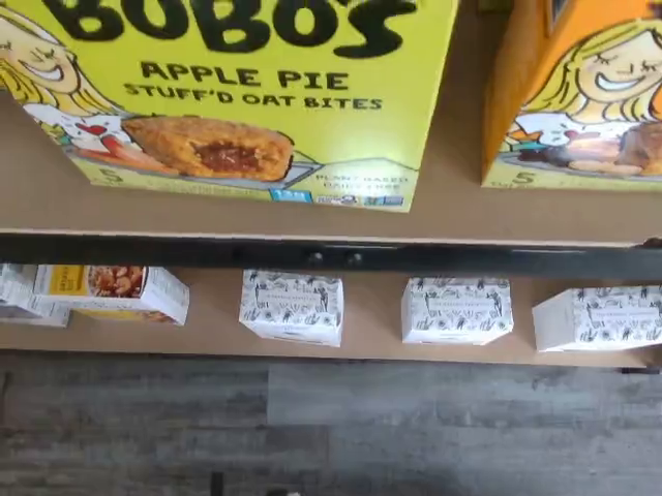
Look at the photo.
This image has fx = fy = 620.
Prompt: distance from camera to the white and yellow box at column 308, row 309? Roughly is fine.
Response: 751 millimeters

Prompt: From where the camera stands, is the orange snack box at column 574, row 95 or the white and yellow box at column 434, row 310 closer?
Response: the orange snack box

